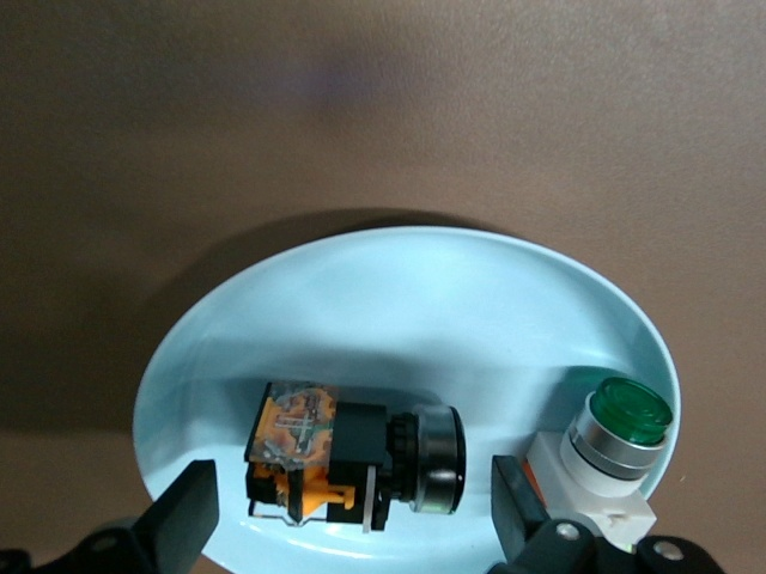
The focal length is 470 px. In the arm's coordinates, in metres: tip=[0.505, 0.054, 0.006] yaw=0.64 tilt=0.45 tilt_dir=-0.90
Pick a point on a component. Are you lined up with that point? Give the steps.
Component: at (320, 449)
Where the gripper would land: (357, 467)
Error right in the picture ≈ -0.009 m
Error up in the picture ≈ 0.024 m
Picture right, in the arm's axes = (cos(yaw), sin(yaw)) = (cos(0.64), sin(0.64)) = (0.802, 0.597)
Picture up, in the arm's axes = (-sin(yaw), cos(yaw)) = (-0.597, 0.802)
Move = error right × picture right + error up × picture up = -0.009 × (0.802, 0.597) + 0.024 × (-0.597, 0.802) = (-0.022, 0.014) m
New position = tip + move = (0.505, 0.054) + (-0.022, 0.014) = (0.483, 0.068) m
Distance to move = √((-0.022)² + 0.014²) = 0.026 m
Lined up (within 0.02 m)? 0.026 ≥ 0.02, so no
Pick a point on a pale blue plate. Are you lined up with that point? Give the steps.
Pale blue plate: at (491, 325)
Where the gripper would land: (357, 467)
Error right in the picture ≈ 0.047 m
Error up in the picture ≈ 0.048 m
Picture right, in the arm's axes = (cos(yaw), sin(yaw)) = (cos(0.64), sin(0.64)) = (0.802, 0.597)
Picture up, in the arm's axes = (-sin(yaw), cos(yaw)) = (-0.597, 0.802)
Move = error right × picture right + error up × picture up = 0.047 × (0.802, 0.597) + 0.048 × (-0.597, 0.802) = (0.009, 0.067) m
New position = tip + move = (0.505, 0.054) + (0.009, 0.067) = (0.514, 0.121) m
Distance to move = √(0.009² + 0.067²) = 0.068 m
Lined up (within 0.02 m)? 0.068 ≥ 0.02, so no
